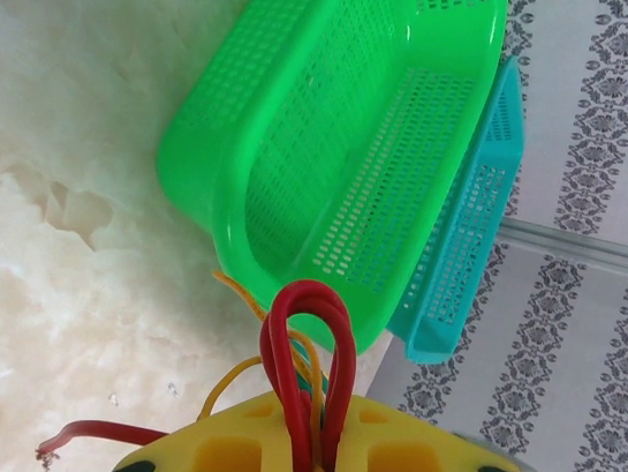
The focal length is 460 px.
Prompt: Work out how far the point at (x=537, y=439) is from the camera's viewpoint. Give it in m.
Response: Looking through the camera, the point at (x=537, y=439) is about 0.683 m away.

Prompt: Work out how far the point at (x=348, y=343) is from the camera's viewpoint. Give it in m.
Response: Looking through the camera, the point at (x=348, y=343) is about 0.079 m away.

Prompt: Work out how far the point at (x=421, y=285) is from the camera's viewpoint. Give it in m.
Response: Looking through the camera, the point at (x=421, y=285) is about 0.464 m away.

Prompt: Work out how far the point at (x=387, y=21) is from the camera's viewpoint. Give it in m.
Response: Looking through the camera, the point at (x=387, y=21) is about 0.447 m away.

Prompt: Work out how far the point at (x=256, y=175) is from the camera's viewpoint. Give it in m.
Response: Looking through the camera, the point at (x=256, y=175) is about 0.345 m away.

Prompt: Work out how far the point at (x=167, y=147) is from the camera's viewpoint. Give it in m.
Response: Looking through the camera, the point at (x=167, y=147) is about 0.255 m away.

